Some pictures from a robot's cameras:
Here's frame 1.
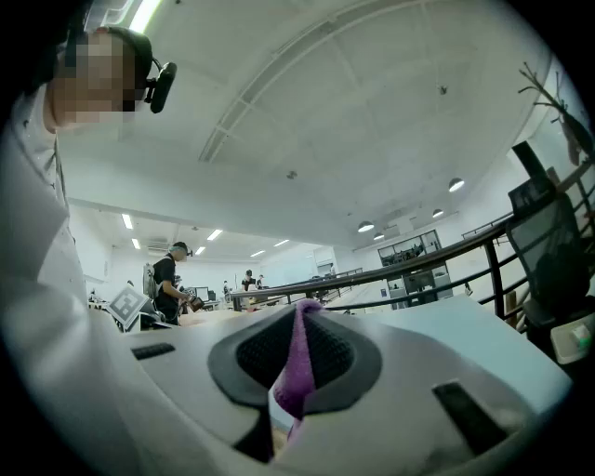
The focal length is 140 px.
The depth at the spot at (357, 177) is 3.39 m.
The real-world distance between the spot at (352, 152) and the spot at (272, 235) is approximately 2.57 m.
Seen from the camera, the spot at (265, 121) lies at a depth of 1.95 m.
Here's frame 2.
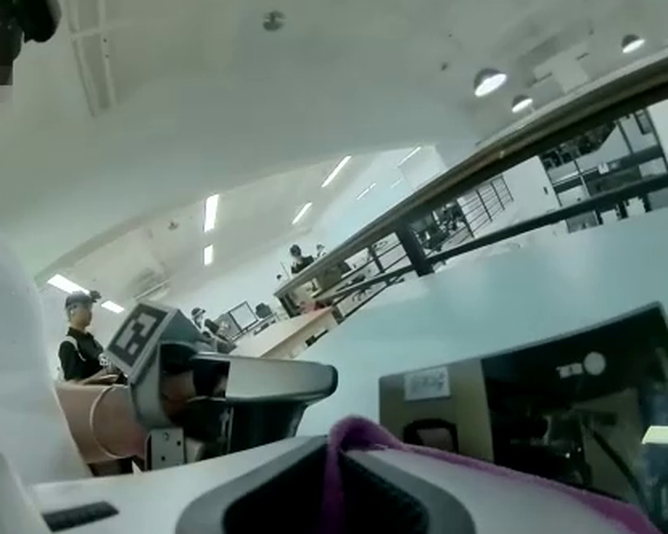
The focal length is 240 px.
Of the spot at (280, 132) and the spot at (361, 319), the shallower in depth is the spot at (361, 319).
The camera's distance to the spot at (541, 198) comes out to 4.73 m.
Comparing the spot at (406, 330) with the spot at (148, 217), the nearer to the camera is the spot at (406, 330).
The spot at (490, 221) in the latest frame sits 4.45 m from the camera.
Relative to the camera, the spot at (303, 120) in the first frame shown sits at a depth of 2.04 m.
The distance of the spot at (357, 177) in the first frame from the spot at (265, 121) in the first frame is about 2.57 m.
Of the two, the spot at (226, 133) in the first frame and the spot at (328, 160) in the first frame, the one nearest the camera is the spot at (226, 133) in the first frame.
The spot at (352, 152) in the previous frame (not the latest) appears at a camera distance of 2.74 m.
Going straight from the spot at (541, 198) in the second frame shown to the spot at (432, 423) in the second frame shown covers 6.89 m.
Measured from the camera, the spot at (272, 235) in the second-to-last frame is 3.09 m away.
